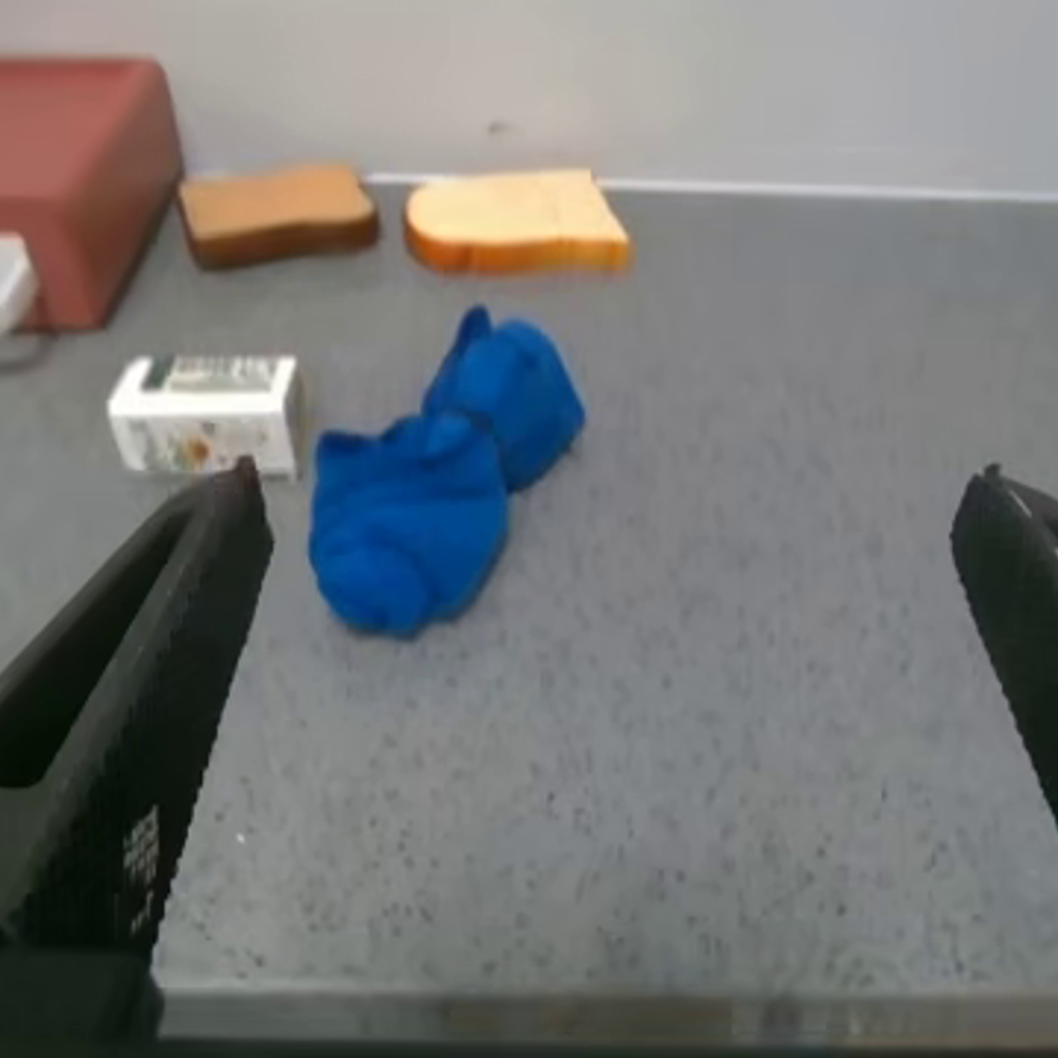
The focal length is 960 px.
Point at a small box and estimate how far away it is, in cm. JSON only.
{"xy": [201, 409], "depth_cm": 41.2}
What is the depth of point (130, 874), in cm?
8.0
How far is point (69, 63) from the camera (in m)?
0.623
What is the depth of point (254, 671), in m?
0.362
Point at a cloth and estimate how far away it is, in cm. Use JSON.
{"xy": [415, 483], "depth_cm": 36.5}
